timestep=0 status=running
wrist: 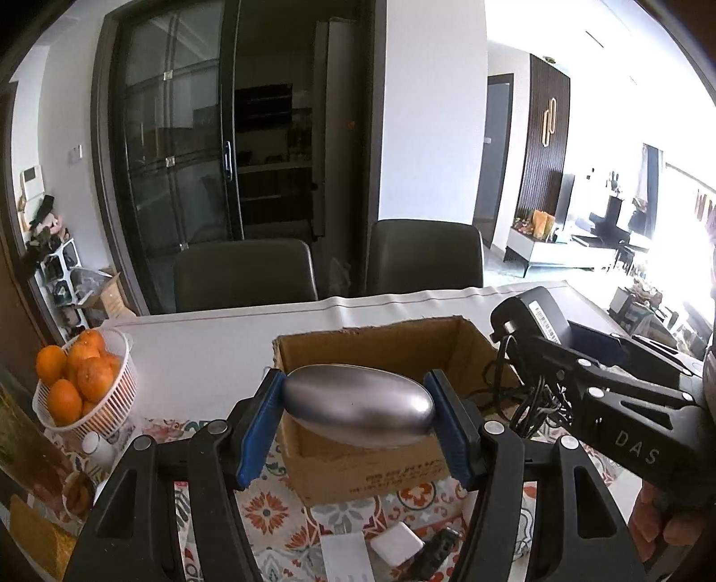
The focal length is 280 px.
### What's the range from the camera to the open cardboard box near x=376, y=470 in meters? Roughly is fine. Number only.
0.2

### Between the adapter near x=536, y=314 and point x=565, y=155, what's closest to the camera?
adapter near x=536, y=314

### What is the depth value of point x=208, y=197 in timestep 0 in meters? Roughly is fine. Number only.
1.2

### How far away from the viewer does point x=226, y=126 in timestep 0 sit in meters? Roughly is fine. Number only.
1.0

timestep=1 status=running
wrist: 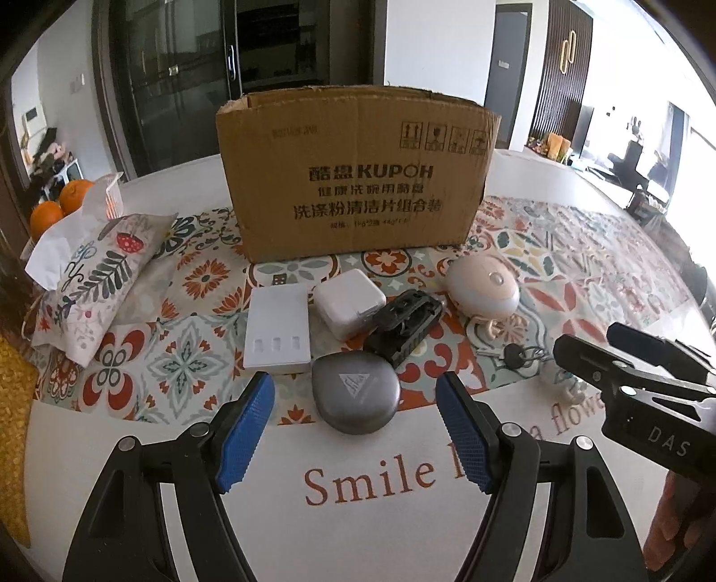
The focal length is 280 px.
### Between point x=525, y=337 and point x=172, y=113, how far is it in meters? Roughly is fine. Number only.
1.8

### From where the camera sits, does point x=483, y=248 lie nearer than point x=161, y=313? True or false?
False.

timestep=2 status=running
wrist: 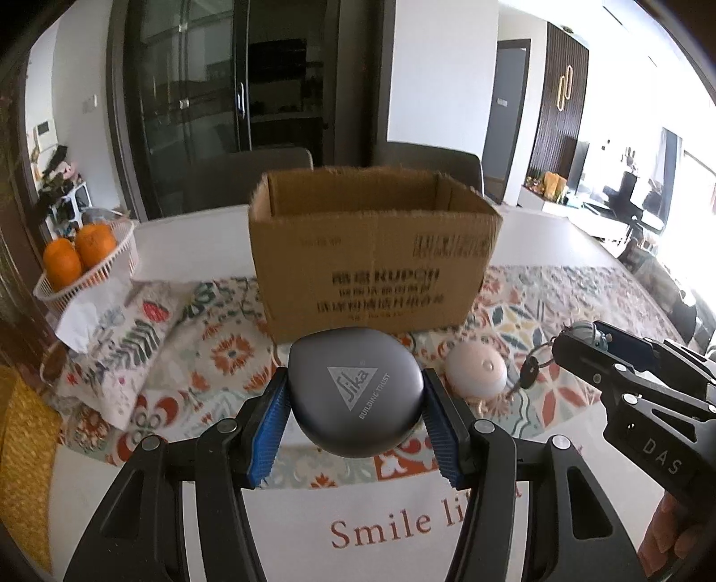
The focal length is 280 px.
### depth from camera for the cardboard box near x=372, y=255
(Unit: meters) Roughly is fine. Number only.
0.2

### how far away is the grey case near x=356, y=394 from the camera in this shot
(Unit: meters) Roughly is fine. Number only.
0.1

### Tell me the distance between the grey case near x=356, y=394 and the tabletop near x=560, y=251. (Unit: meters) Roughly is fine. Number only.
0.7

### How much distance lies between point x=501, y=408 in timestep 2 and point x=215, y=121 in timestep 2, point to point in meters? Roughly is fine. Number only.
1.6

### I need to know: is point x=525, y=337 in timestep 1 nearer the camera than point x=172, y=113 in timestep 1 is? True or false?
True.

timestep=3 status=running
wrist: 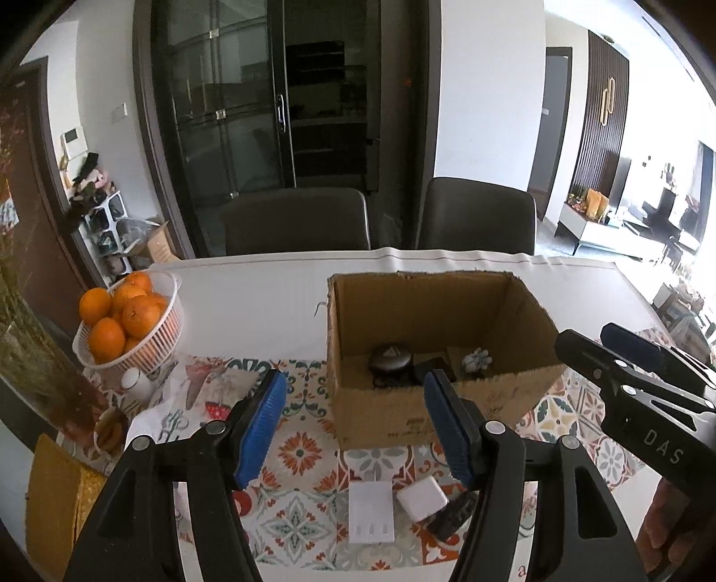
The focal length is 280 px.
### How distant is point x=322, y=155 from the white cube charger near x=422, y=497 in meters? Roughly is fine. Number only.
3.2

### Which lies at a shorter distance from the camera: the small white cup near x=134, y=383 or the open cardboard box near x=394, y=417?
open cardboard box

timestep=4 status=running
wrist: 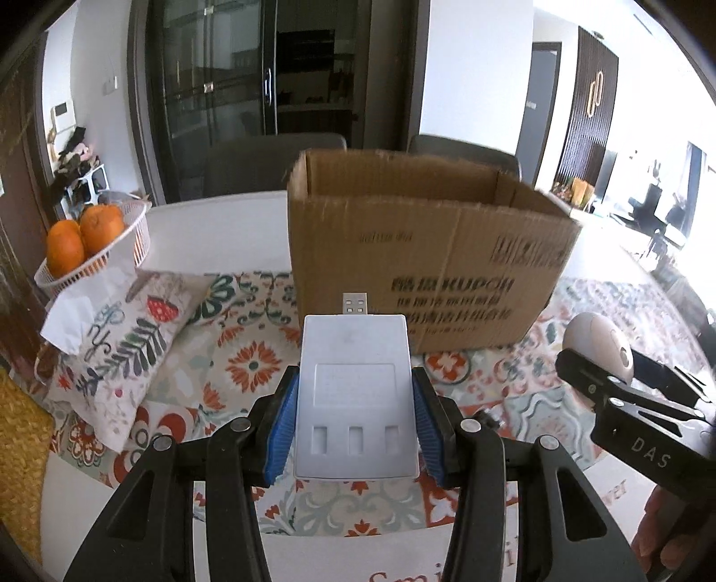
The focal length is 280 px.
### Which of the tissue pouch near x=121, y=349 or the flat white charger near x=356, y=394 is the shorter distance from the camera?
flat white charger

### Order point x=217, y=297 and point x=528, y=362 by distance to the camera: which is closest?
point x=528, y=362

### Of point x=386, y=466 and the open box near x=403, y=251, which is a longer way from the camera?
open box near x=403, y=251

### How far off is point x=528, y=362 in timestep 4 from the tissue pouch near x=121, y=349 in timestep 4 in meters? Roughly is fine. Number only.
0.4

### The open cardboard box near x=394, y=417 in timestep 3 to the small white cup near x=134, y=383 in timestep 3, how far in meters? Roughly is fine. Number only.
0.3

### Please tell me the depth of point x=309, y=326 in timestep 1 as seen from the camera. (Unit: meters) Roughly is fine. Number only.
0.2

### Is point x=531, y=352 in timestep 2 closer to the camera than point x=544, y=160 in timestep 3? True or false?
True.

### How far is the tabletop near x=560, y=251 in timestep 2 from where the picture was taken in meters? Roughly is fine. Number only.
0.5

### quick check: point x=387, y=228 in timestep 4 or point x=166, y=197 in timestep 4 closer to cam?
point x=387, y=228 in timestep 4

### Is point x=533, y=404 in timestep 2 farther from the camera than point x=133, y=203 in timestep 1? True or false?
False.

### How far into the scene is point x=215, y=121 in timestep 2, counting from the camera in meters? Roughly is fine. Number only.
1.1

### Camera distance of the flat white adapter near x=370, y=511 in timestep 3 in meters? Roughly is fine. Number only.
0.2

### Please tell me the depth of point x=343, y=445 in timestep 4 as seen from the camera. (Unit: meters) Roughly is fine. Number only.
0.1

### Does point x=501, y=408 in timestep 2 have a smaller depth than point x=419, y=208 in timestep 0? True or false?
True.

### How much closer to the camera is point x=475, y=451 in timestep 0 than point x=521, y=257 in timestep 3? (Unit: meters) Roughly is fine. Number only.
0.5

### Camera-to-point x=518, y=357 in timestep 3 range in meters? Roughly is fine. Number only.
0.3

